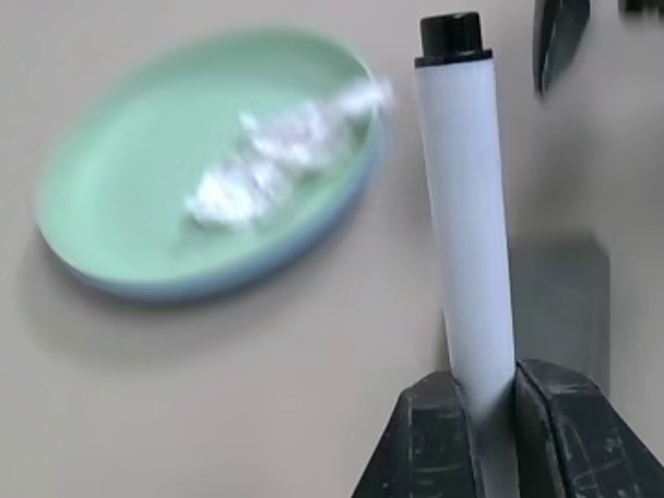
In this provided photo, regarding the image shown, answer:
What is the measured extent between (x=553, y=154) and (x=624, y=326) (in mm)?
96

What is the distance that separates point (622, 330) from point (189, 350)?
7.18 inches

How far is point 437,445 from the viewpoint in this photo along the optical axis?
7.4 cm

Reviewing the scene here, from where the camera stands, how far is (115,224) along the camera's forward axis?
0.381 m

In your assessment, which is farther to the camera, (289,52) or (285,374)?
(289,52)

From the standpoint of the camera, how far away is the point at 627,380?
255mm

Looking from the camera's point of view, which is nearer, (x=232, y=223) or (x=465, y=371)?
(x=465, y=371)

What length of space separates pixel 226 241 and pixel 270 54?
0.132m

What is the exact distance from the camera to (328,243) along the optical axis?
0.341 metres

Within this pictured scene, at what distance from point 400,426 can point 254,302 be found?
257 millimetres

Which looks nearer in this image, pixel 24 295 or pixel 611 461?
pixel 611 461

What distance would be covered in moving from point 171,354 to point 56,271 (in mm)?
96

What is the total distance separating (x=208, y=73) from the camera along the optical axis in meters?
0.444

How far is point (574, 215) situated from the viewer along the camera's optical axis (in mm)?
305

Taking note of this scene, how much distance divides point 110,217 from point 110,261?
0.034 meters

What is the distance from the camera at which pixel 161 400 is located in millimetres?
313

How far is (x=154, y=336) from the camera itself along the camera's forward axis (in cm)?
33.8

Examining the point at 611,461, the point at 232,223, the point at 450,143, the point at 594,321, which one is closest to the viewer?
the point at 611,461

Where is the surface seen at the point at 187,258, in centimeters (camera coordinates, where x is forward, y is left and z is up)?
(35.3, 6.7, -0.5)

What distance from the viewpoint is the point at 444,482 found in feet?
0.222

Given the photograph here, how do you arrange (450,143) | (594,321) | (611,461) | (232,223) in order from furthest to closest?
(232,223) → (594,321) → (450,143) → (611,461)

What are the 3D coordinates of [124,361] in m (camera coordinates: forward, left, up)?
(0.334, 0.092, -0.051)

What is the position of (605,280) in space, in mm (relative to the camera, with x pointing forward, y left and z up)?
(279, -108, -12)
